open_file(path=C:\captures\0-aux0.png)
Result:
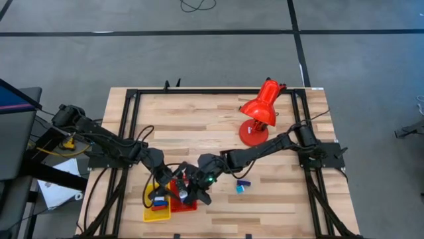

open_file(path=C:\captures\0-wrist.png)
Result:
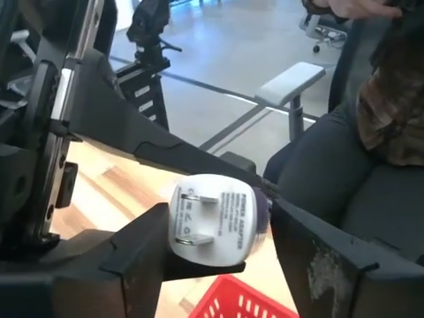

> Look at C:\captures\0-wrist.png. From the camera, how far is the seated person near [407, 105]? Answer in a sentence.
The camera is 657 millimetres from the seated person near [407, 105].
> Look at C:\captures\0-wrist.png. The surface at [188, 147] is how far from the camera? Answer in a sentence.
The surface at [188, 147] sits about 110 millimetres away.
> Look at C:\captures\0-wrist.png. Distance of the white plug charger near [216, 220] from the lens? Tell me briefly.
Estimated at 91 millimetres.
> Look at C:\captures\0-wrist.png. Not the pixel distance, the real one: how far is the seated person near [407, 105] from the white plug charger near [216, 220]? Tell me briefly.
727 millimetres
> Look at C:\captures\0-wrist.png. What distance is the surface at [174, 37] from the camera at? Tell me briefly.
Roughly 3939 millimetres from the viewpoint.
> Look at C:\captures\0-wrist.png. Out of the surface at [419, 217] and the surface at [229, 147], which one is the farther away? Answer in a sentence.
The surface at [229, 147], it's more distant.
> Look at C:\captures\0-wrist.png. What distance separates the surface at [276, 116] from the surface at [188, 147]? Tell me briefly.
Approximately 2104 millimetres.
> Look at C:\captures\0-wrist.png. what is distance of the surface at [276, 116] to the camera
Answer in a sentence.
I'd say 2134 millimetres.
